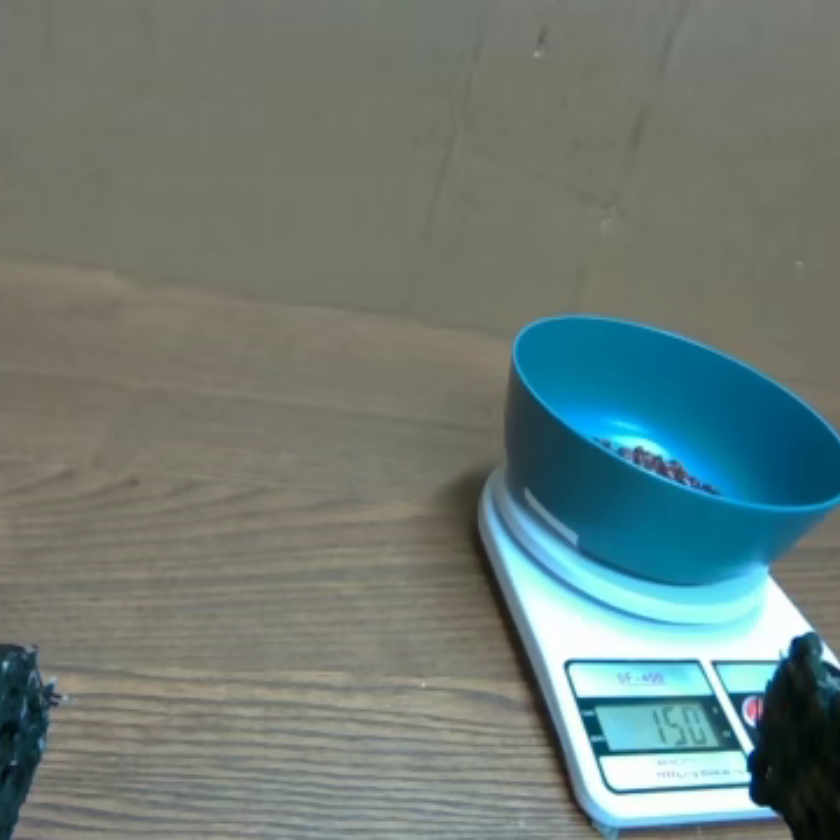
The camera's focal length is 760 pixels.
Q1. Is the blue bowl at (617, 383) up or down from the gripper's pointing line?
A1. down

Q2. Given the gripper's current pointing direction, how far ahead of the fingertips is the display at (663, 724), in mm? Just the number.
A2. 148

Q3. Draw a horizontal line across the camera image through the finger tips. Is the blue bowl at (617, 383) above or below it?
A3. Above

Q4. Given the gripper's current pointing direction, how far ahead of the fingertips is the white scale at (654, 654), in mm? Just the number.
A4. 179

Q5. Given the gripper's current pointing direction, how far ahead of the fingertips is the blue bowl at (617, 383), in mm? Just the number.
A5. 336

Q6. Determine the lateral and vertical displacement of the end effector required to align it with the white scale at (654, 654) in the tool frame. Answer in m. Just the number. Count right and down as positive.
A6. [+0.104, +0.162]

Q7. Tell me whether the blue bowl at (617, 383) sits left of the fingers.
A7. No

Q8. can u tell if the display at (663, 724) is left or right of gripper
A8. right

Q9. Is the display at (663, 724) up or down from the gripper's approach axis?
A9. down

